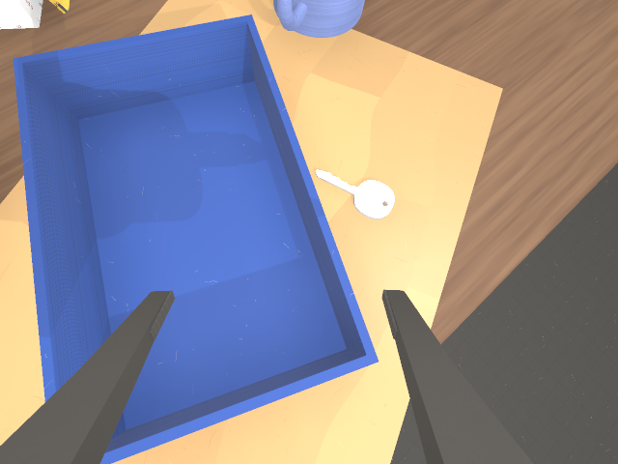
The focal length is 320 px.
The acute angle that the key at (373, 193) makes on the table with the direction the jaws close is 27 degrees.
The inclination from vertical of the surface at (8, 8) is 0 degrees.
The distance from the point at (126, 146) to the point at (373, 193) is 6.8 inches.
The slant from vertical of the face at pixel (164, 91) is 0 degrees.
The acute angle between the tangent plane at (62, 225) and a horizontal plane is 90 degrees.
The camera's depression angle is 72 degrees.
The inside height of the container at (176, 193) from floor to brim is 1.9 inches.
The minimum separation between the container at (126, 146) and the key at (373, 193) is 0.6 inches.
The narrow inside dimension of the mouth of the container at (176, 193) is 5.0 inches.
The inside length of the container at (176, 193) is 8.0 inches.
